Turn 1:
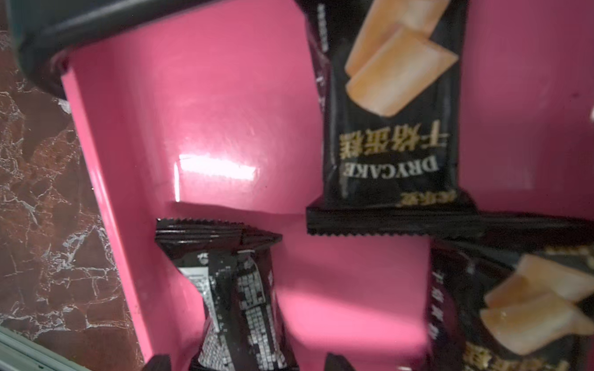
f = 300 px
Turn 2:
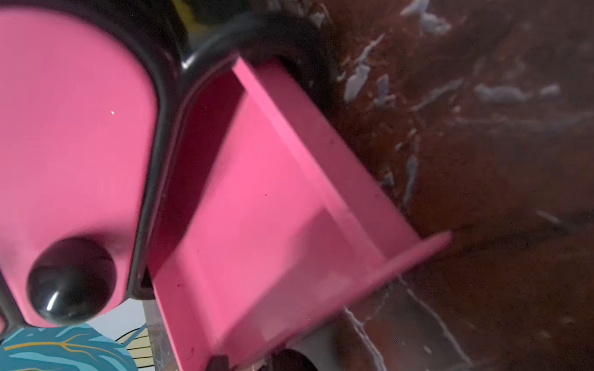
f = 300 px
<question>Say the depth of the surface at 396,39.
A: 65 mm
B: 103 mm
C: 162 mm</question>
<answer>B</answer>
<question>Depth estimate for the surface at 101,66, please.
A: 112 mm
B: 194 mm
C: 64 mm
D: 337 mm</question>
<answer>C</answer>
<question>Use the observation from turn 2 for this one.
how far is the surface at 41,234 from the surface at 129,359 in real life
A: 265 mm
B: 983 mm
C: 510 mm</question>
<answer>C</answer>
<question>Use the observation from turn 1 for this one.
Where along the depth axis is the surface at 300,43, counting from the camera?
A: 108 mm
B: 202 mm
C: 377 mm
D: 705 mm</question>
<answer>A</answer>
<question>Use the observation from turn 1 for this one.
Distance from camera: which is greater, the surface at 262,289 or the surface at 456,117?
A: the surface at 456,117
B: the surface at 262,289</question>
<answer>B</answer>
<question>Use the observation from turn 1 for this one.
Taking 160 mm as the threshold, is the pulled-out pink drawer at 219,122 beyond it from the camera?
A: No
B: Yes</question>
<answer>A</answer>
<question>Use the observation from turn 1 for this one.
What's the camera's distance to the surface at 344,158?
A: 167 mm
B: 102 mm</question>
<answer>B</answer>
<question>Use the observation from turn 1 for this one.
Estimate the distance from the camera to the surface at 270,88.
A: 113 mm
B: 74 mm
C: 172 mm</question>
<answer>A</answer>
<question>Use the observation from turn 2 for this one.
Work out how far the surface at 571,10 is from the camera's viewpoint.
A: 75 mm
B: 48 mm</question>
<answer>A</answer>
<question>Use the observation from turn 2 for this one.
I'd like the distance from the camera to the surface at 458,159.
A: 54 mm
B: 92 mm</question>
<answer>B</answer>
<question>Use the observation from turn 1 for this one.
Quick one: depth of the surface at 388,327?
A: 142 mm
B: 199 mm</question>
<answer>A</answer>
